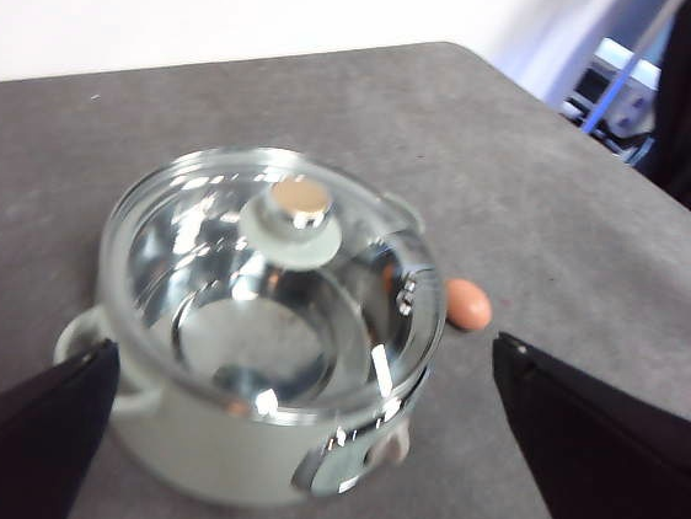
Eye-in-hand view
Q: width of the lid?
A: Around 23.3 centimetres.
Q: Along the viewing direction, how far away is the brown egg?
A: Around 55.8 centimetres.
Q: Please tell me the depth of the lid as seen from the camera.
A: Around 50.3 centimetres.
